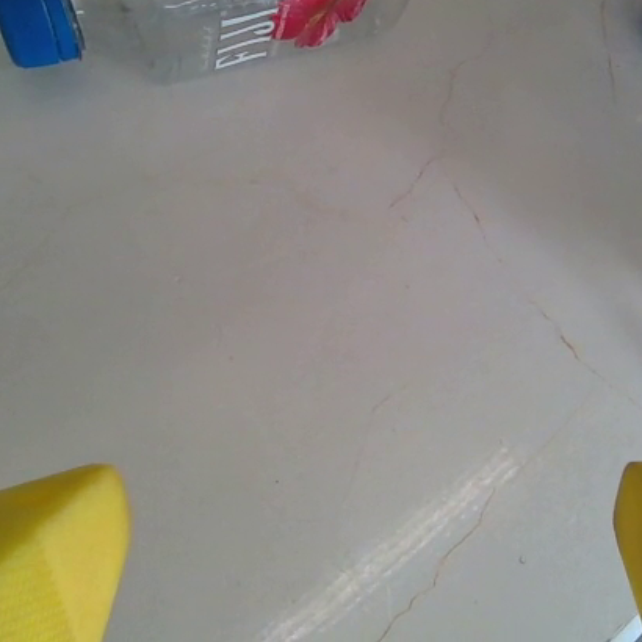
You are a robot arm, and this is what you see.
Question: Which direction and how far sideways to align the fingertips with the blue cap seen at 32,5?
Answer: Left by 112 mm

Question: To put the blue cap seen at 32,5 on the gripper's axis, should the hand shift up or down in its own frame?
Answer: Up

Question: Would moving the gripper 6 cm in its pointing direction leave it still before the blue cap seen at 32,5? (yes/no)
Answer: Yes

